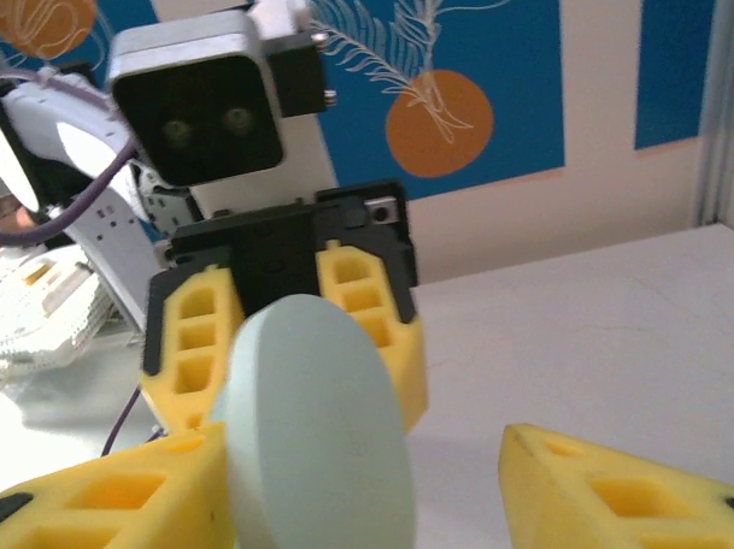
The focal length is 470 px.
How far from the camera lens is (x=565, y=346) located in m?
0.601

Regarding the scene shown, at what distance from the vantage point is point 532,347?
2.007ft

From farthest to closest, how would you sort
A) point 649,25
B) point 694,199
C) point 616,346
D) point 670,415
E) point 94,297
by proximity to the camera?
point 94,297 → point 694,199 → point 649,25 → point 616,346 → point 670,415

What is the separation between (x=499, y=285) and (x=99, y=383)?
2.193 feet

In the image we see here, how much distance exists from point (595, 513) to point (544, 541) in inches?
0.65

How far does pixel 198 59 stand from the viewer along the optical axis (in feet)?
0.385

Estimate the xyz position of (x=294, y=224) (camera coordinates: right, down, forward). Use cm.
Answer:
(-2.5, -1.8, 16.5)

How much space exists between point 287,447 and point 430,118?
690 mm

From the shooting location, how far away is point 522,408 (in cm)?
53.4

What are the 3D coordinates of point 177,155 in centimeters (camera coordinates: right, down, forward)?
(-5.5, -3.5, 13.8)

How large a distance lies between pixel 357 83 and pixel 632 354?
20.22 inches

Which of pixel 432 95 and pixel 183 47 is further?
pixel 432 95

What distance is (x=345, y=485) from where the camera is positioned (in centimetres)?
9.0

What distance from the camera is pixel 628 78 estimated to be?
684 millimetres

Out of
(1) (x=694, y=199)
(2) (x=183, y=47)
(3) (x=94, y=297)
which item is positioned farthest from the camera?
(3) (x=94, y=297)

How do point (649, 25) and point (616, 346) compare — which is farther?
point (649, 25)

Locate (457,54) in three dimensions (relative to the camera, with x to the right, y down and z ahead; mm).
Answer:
(128, -312, 665)

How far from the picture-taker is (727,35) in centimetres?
64.5

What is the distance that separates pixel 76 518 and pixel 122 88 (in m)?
0.102

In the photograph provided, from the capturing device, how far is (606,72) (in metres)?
0.680

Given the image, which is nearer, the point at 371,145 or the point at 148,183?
the point at 148,183

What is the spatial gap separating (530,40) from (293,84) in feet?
2.087

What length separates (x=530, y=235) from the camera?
81.3 centimetres
